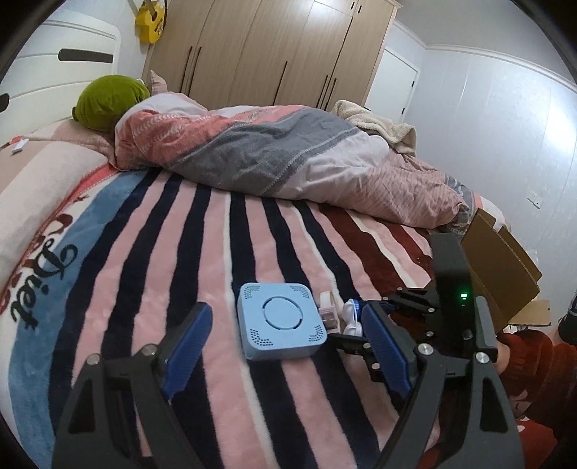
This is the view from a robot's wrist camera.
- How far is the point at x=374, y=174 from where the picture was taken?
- roughly 19 in
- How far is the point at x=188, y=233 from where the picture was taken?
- roughly 12 in
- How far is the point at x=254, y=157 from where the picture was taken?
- roughly 16 in
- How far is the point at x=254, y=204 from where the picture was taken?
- roughly 17 in
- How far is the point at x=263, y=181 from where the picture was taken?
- roughly 17 in
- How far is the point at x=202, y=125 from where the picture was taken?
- roughly 15 in
